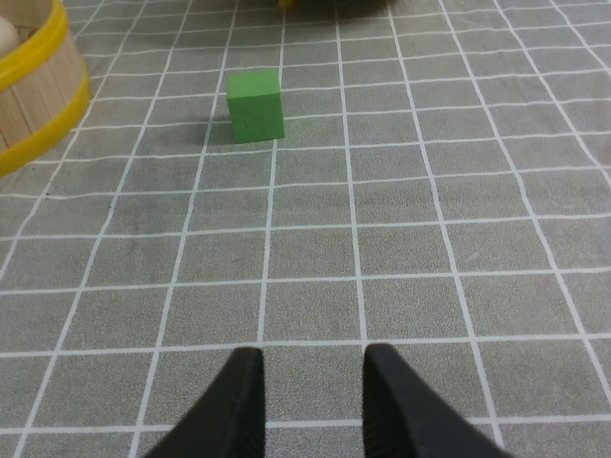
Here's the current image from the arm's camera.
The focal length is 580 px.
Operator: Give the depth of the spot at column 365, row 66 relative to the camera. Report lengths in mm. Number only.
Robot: 469
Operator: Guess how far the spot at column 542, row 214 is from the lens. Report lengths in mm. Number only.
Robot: 326
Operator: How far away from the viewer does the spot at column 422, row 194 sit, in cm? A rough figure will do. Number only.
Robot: 35
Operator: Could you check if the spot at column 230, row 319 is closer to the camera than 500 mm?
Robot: yes
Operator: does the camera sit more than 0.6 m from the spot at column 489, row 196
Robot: no
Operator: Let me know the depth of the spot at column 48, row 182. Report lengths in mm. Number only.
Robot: 380
